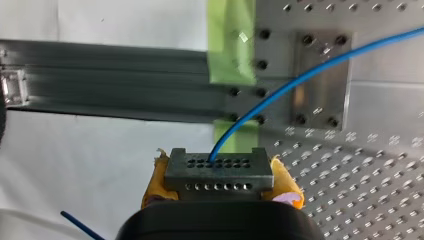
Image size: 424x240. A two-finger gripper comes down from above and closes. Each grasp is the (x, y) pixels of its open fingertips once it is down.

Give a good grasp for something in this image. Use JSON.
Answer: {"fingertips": [[300, 61], [314, 87]]}

